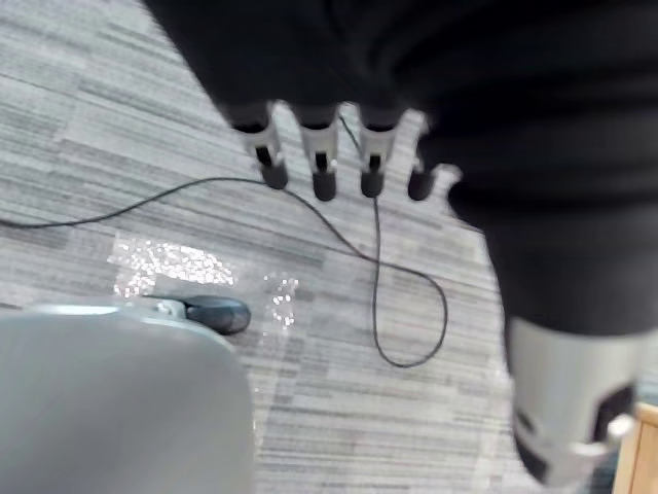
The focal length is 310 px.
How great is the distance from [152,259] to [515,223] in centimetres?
55.9

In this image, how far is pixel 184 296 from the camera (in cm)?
51.9

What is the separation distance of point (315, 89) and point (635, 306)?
8.0cm

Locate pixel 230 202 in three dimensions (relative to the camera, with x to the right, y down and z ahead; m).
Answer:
(-0.189, -0.095, 0.541)

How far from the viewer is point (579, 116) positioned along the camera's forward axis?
0.05 metres

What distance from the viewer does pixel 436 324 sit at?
26.66 inches

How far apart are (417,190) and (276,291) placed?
46.1 cm

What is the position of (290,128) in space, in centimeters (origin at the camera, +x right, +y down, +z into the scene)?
(-9.1, -24.2, 58.2)

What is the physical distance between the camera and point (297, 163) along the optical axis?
58.3 centimetres

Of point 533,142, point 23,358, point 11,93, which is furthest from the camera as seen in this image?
point 11,93

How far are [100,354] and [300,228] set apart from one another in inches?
15.61

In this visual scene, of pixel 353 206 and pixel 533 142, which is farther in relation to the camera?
pixel 353 206

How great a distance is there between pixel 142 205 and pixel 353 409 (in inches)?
20.90

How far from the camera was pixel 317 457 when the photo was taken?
23.23 inches

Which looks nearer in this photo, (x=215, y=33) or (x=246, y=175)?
(x=215, y=33)

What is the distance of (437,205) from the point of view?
684 millimetres

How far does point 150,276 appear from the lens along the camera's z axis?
0.50 meters

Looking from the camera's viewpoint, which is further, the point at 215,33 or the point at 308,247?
the point at 308,247

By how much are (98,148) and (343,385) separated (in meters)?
0.59

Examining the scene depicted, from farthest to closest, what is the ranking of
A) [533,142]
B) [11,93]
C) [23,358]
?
[11,93], [23,358], [533,142]

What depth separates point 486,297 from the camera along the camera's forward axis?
2.362 feet

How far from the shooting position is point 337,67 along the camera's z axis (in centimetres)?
7.2

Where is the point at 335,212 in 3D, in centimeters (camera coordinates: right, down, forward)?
(-0.5, -8.6, 60.6)
